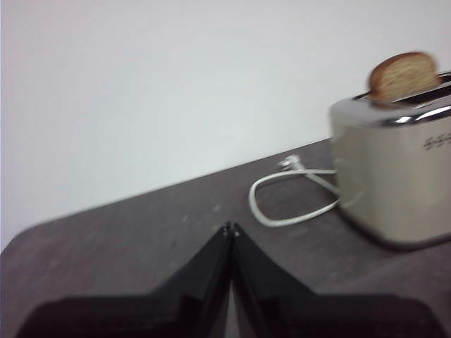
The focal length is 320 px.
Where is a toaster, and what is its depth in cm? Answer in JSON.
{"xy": [392, 146], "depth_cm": 35.1}
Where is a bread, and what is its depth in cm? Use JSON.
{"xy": [404, 74], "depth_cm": 42.9}
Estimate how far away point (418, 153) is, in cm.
34.5
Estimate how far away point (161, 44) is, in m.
0.705
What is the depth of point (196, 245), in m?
0.529
